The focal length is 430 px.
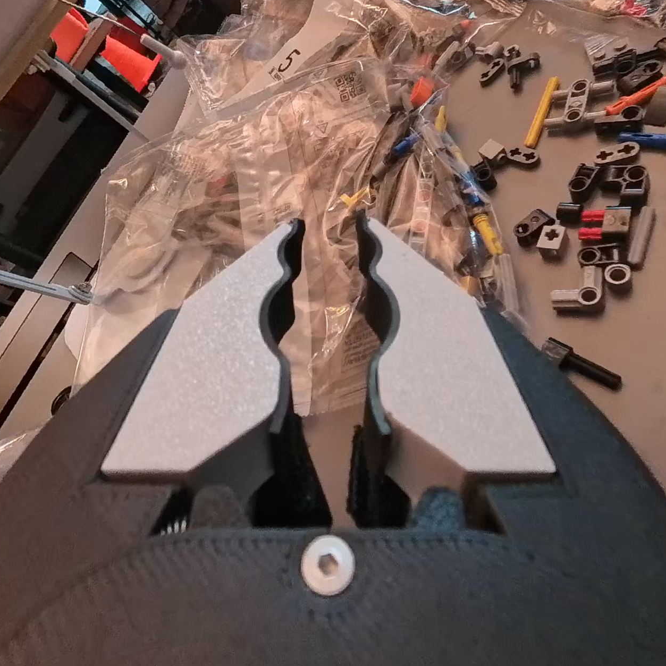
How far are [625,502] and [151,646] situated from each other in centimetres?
6.1

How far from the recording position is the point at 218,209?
0.927 ft

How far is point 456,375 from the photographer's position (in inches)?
3.16

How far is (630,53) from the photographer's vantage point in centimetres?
16.6

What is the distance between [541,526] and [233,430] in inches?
1.79

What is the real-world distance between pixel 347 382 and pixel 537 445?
130 mm

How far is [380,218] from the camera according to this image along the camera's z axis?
20.1 cm

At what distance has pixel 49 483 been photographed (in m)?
0.065

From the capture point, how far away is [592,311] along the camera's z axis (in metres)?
0.153

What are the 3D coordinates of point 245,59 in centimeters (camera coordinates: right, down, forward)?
(-7.3, -23.0, 32.6)

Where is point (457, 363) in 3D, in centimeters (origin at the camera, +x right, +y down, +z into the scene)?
(2.3, 0.5, 8.2)

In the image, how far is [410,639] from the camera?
0.049 metres

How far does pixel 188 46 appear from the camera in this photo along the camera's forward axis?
33.3 centimetres

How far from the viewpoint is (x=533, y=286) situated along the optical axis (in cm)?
16.8

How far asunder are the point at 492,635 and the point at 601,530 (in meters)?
0.023

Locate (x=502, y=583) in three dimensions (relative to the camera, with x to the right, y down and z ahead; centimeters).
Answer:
(1.9, 2.7, 5.3)
